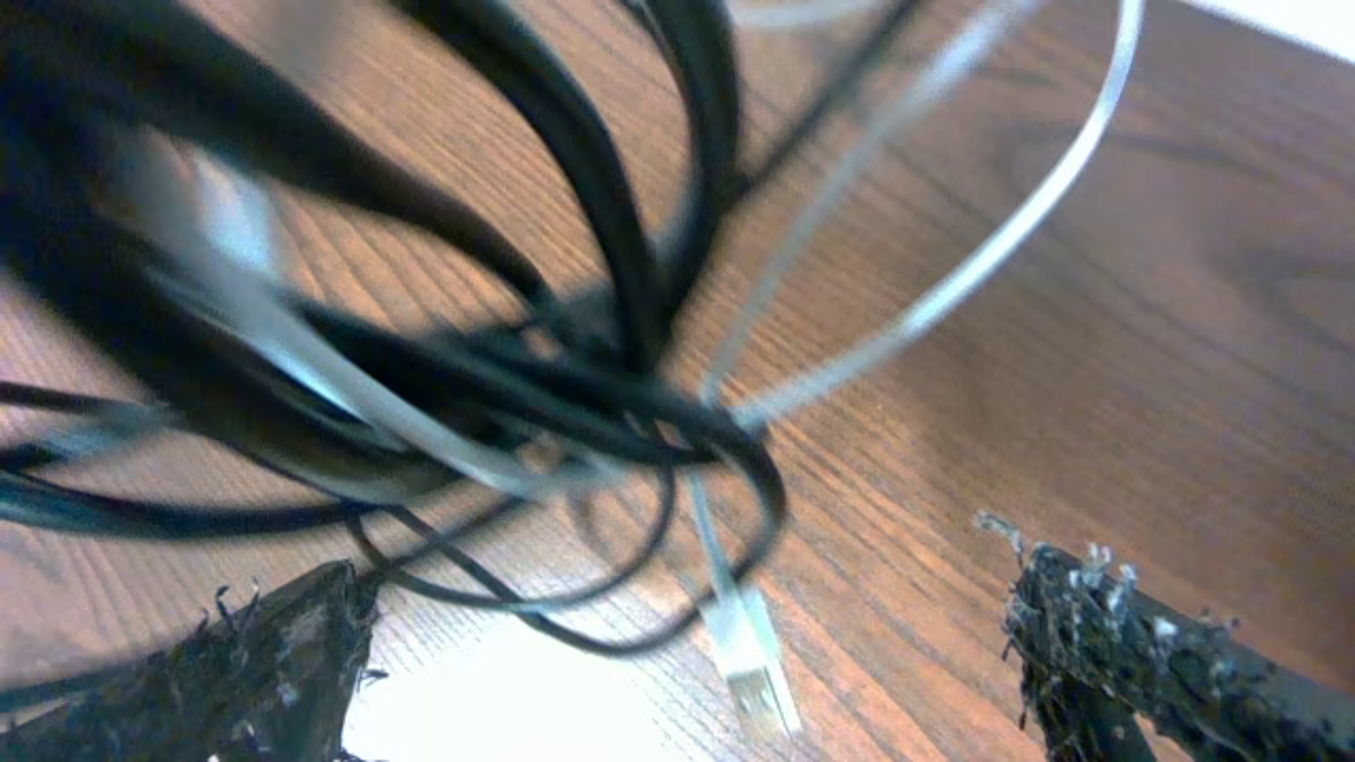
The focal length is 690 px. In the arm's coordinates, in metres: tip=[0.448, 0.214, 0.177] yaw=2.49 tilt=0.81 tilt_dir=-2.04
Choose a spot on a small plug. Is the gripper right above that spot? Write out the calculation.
Small plug: at (735, 617)
Going straight down, the gripper lands at: (761, 637)
Offset right in the image ≈ -0.010 m
Offset up in the image ≈ 0.008 m
Image right, in the arm's axes = (cos(yaw), sin(yaw)) = (cos(2.49), sin(2.49)) = (-0.795, 0.606)
Image up, in the arm's axes = (-sin(yaw), cos(yaw)) = (-0.606, -0.795)
Move = offset right × image right + offset up × image up = -0.010 × (-0.795, 0.606) + 0.008 × (-0.606, -0.795) = (0.003, -0.012) m
Goal = tip + move = (0.448, 0.214) + (0.003, -0.012) = (0.451, 0.202) m
Length of the move = √(0.003² + (-0.012)²) = 0.012 m
Lined up (within 0.02 m)? 0.012 < 0.02, so yes
